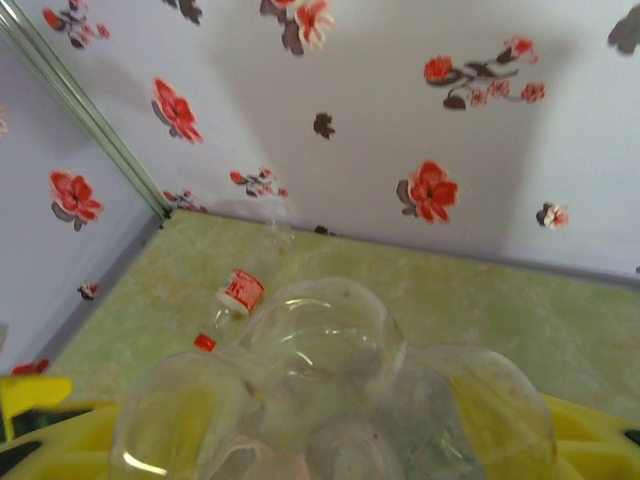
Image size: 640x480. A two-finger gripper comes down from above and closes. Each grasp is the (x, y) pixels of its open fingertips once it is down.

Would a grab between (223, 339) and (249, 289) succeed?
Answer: No

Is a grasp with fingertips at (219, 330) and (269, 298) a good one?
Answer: No

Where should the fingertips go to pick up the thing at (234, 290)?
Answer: [[223, 315], [258, 271]]

